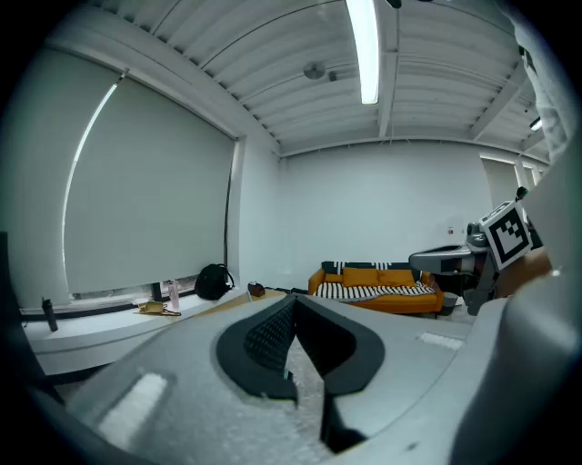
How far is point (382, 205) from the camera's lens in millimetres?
1950

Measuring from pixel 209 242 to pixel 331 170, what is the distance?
223.8 centimetres

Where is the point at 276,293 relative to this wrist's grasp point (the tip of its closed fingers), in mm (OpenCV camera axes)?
(-172, 635, 1299)

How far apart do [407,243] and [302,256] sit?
176.7 centimetres

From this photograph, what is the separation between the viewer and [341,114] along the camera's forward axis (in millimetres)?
1636

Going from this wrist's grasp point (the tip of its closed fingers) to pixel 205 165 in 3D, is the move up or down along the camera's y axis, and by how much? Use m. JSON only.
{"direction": "up", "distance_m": 0.846}

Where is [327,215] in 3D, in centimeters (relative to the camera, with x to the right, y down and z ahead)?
(60.8, -25.3, 229.1)

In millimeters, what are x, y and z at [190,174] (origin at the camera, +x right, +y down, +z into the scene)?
(-1125, -619, 1263)

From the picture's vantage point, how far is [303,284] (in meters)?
2.409

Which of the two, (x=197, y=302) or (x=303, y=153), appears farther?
(x=303, y=153)

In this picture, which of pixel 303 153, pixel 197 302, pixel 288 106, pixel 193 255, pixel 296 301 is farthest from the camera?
pixel 303 153

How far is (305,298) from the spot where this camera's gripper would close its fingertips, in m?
0.009

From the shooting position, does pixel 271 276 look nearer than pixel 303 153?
Yes

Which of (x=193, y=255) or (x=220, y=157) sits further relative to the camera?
(x=220, y=157)

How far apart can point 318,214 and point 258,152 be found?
4.782ft

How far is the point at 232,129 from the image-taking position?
5.326 feet

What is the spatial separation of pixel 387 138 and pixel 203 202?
2870 mm

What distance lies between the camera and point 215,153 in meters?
1.540

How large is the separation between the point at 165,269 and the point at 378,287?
2.436 metres

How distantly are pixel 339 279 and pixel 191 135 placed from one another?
8.843 feet

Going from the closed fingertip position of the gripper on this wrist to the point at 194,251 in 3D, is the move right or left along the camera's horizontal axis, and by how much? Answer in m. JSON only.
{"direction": "left", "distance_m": 1.108}

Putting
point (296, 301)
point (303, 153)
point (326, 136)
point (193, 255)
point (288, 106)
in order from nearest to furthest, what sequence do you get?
point (296, 301) < point (193, 255) < point (288, 106) < point (326, 136) < point (303, 153)

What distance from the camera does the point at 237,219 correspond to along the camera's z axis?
171.8cm

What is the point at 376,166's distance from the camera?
1.982 metres

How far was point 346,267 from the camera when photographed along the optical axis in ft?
6.596

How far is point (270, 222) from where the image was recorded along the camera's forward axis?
7.622ft

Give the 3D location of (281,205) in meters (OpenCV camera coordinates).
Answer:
(-0.207, -0.483, 2.640)
